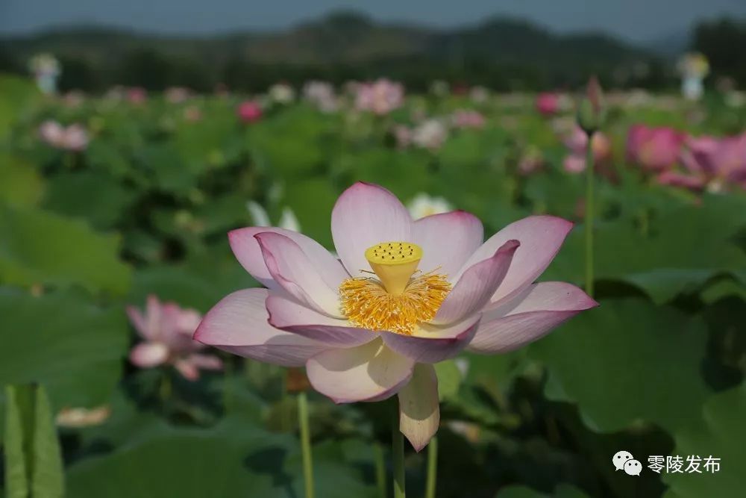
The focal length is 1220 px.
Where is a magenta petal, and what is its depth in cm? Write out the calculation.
Position in the image: (254, 331)
Edge pixels: (207, 313), (324, 350)
Apparent size = √((324 − 207)² + (350 − 313)²) = 123 px
Real size ≈ 6.6 cm
Distance = focal length × real size / apparent size = 1220 × 6.6 / 123 = 65.5 cm
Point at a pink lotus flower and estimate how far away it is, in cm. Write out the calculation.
Position in the image: (392, 299)
Edge pixels: (201, 323), (591, 299)
Apparent size = √((591 − 201)² + (323 − 299)²) = 391 px
Real size ≈ 21.9 cm
Distance = focal length × real size / apparent size = 1220 × 21.9 / 391 = 68.3 cm
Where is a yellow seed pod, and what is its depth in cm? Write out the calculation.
Position in the image: (394, 263)
Edge pixels: (365, 254), (415, 269)
Apparent size = √((415 − 365)² + (269 − 254)²) = 52 px
Real size ≈ 3.0 cm
Distance = focal length × real size / apparent size = 1220 × 3.0 / 52 = 70.4 cm
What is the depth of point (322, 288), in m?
0.73
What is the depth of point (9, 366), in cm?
104.4
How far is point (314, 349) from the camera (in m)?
0.65
